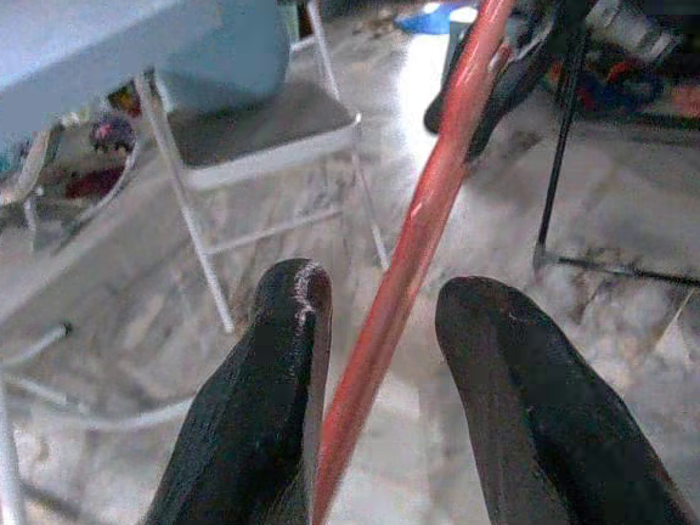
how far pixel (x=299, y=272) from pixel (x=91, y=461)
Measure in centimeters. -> 104.2 centimeters
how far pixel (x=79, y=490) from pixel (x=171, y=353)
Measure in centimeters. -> 31.9 centimeters
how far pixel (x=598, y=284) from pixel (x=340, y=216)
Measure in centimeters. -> 71.0 centimeters
